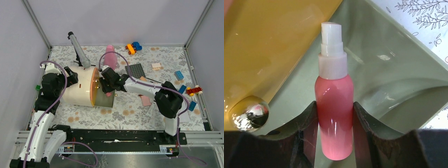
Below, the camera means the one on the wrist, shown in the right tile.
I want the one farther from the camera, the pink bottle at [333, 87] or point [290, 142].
pink bottle at [333, 87]

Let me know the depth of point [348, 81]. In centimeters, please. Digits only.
11.7

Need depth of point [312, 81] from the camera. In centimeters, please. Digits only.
22.7

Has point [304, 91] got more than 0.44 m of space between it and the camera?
no

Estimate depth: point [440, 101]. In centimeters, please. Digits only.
12.3

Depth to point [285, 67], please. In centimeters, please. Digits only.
10.8

